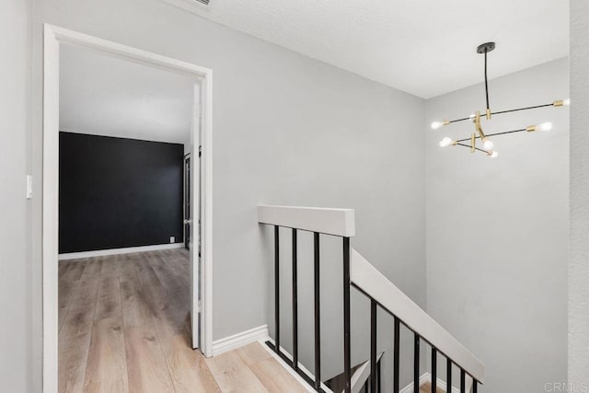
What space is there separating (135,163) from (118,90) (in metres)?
2.93

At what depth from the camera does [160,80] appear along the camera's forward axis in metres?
2.97

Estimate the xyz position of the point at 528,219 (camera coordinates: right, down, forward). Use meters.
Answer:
(2.37, 0.23, 2.68)

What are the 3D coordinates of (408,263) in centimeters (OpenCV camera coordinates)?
(141, 83, 329)

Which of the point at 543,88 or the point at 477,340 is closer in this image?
the point at 543,88

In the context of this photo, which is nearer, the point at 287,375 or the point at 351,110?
the point at 287,375

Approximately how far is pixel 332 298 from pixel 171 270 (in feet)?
9.22

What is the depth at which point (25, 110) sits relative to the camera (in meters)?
1.21

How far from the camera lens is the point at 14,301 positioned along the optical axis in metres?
1.04

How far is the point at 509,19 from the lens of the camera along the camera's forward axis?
1.88 metres

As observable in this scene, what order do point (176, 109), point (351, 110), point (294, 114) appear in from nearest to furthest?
point (294, 114) < point (351, 110) < point (176, 109)

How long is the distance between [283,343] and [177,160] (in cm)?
536

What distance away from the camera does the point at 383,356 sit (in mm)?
3160

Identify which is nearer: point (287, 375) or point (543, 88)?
point (287, 375)

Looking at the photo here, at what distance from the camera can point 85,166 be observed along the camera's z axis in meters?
5.26

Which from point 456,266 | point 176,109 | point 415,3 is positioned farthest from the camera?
point 176,109

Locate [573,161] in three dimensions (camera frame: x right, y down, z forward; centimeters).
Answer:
(50, -6, 47)

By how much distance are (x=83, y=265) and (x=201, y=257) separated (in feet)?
13.3

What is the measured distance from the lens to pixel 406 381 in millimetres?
3248

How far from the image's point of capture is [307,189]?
2355mm

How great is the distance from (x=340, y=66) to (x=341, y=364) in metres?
2.95

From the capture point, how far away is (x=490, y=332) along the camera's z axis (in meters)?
2.94

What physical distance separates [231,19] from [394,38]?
1258 mm
